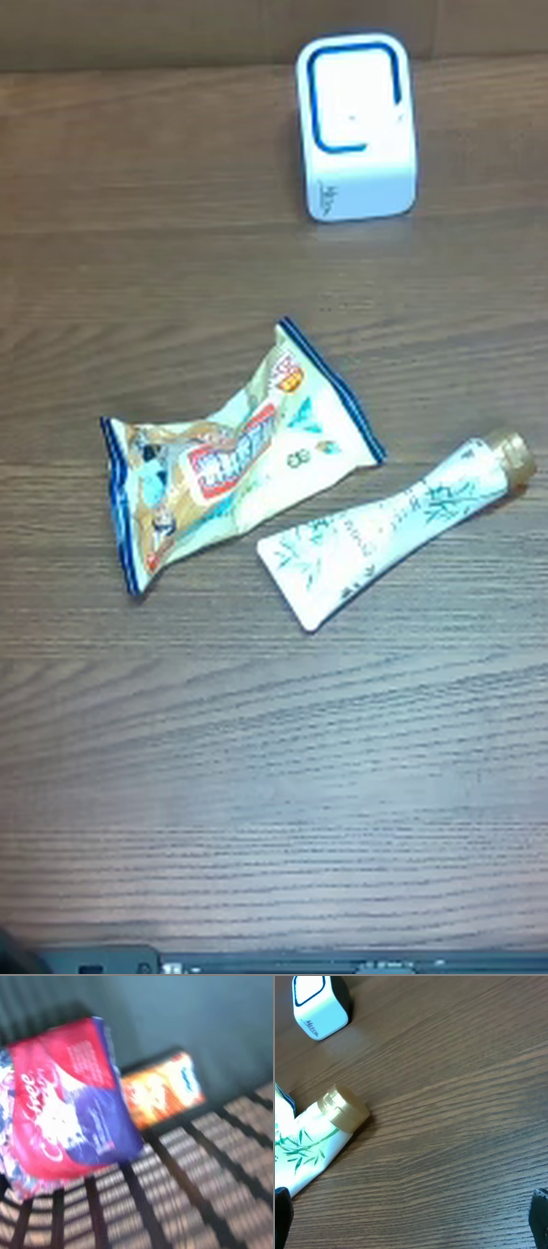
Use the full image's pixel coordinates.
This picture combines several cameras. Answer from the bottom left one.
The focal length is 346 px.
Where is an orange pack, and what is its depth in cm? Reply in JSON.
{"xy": [162, 1090], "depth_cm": 33.2}
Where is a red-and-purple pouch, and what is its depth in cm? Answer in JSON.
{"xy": [53, 1111], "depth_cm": 28.6}
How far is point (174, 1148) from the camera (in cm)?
29.7
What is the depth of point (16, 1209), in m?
0.28
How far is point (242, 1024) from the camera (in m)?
0.36
